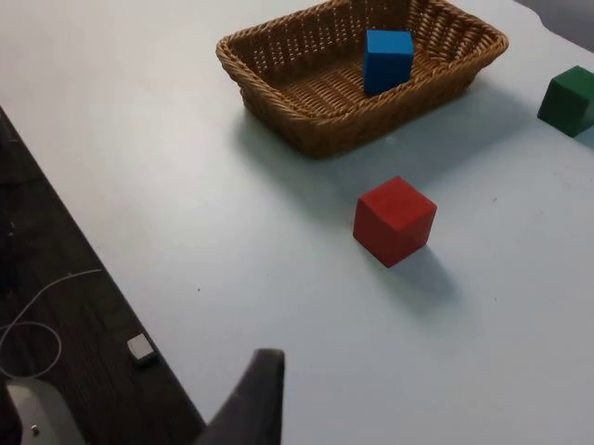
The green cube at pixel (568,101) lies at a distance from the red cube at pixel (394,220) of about 11.5 inches.
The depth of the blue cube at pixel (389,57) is 24.5 inches.
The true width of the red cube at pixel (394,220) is 2.8 inches.
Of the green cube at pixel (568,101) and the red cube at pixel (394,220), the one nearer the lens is the red cube.
